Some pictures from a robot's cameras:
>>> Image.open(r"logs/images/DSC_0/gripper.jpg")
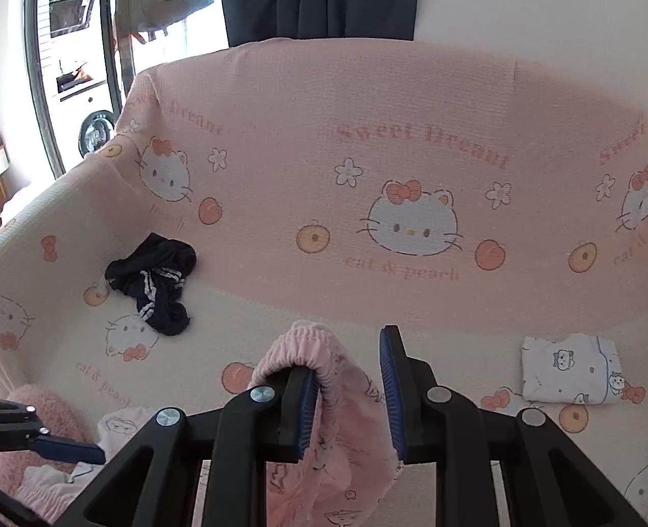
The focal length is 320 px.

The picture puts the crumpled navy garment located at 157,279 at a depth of 52.9 cm.
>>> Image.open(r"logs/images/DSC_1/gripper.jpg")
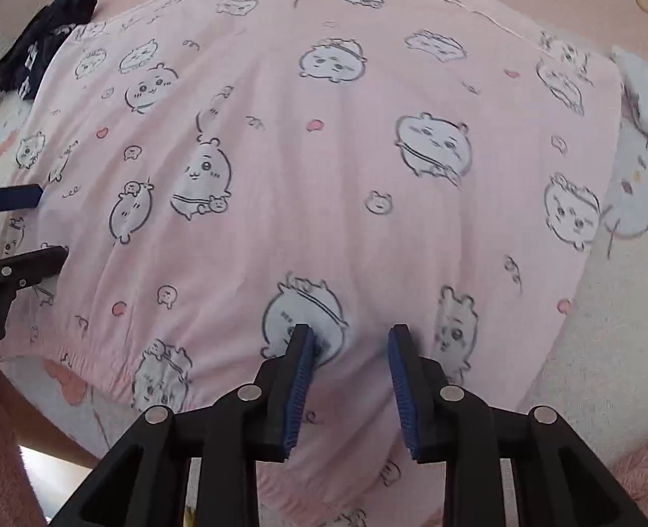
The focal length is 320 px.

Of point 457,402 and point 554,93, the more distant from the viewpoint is point 554,93.
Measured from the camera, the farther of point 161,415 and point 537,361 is point 537,361.
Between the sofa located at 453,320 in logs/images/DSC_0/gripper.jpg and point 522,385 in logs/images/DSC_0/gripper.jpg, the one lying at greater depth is the sofa located at 453,320 in logs/images/DSC_0/gripper.jpg.
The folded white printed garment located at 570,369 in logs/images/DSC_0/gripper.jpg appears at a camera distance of 34.0 cm.
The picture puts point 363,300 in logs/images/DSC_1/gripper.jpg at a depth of 13.0 cm.
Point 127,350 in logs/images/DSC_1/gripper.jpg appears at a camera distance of 13.2 cm.
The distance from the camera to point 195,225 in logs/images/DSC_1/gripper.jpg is 14.3 cm.
